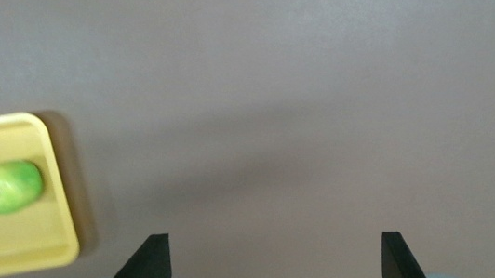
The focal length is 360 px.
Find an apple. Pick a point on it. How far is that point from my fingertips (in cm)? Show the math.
Where the fingertips would meet: pixel (276, 239), depth ≈ 16.4 cm
Apple: pixel (18, 187), depth ≈ 54.3 cm
Forward = object depth − fingertip depth = 54.3 − 16.4 = 37.9 cm
Right of the fingertips ≈ -41.9 cm
Down from the fingertips ≈ 6.1 cm
Straight-line distance = √(forward² + right² + down²) = √(37.9² + (-41.9)² + 6.1²) = 56.8 cm
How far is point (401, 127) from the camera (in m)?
0.595
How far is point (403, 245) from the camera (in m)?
0.133
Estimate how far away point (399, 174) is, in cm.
60.7
